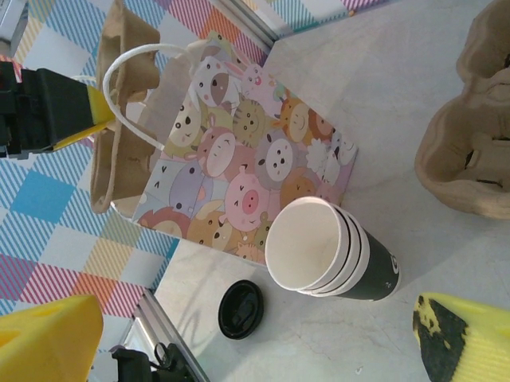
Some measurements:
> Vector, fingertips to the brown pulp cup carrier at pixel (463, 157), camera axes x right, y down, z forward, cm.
20.6, -6.9, 21.1
